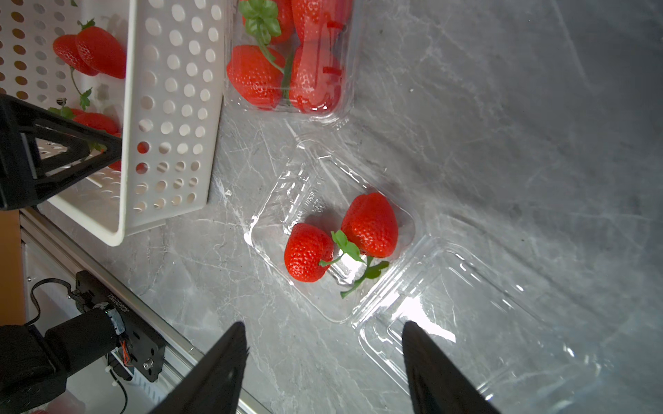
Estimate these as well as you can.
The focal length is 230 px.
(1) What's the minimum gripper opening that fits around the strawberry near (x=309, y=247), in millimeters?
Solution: 32 mm
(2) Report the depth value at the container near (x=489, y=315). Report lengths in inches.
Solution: 6.2 in
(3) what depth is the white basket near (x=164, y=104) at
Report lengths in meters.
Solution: 0.176 m
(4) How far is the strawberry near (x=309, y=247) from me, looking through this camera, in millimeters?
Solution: 173 mm
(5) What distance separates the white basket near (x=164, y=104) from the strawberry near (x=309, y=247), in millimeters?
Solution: 150 mm
